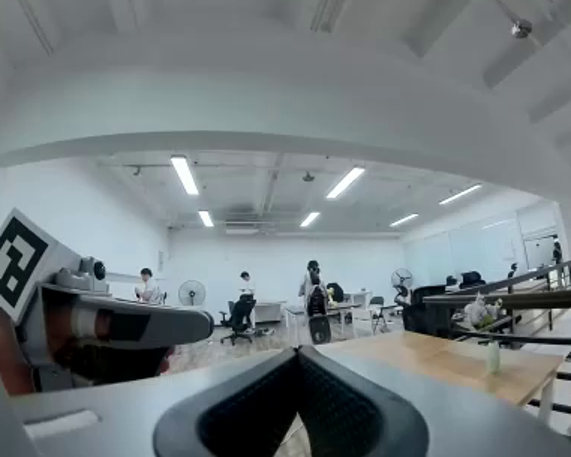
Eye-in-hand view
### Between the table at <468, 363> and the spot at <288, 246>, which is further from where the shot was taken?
the spot at <288, 246>

